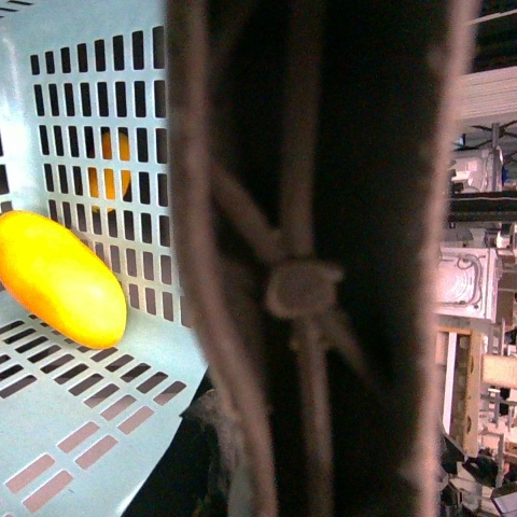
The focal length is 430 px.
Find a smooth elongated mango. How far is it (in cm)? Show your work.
Pixel: (46, 268)
Opposite edges: (29, 310), (87, 248)
Size in pixels = √((87 - 29)² + (310 - 248)²) = 85 px
Real size ≈ 5.9 cm
Depth = focal length · real size / size in pixels = 430 · 5.9 / 85 = 29.8 cm
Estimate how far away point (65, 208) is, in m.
0.320
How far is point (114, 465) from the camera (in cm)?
21.9
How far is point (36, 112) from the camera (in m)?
0.302
